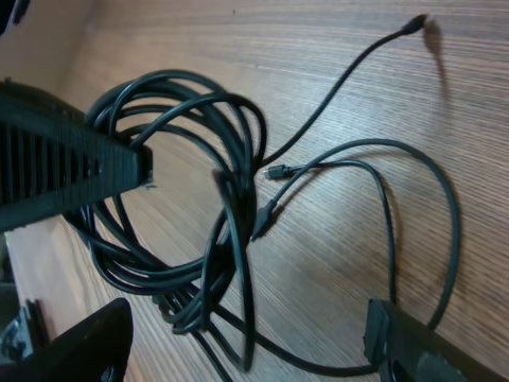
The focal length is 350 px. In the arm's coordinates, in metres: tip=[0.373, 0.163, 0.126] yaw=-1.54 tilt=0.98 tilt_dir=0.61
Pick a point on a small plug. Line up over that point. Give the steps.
Small plug: pixel (265, 213)
Going straight down, the gripper lands at: (404, 314)
Gap right in the image ≈ -0.100 m
Gap up in the image ≈ 0.076 m
Image right, in the arm's axes = (cos(yaw), sin(yaw)) = (cos(-1.54), sin(-1.54)) = (0.031, -1.000)
Image up, in the arm's axes = (-sin(yaw), cos(yaw)) = (1.000, 0.031)
Move = gap right × image right + gap up × image up = -0.100 × (0.031, -1.000) + 0.076 × (1.000, 0.031) = (0.073, 0.102) m
New position = tip + move = (0.373, 0.163) + (0.073, 0.102) = (0.446, 0.265) m
Distance to move = √(0.073² + 0.102²) = 0.125 m
Lined up already (within 0.02 m)? 0.125 ≥ 0.02, so no
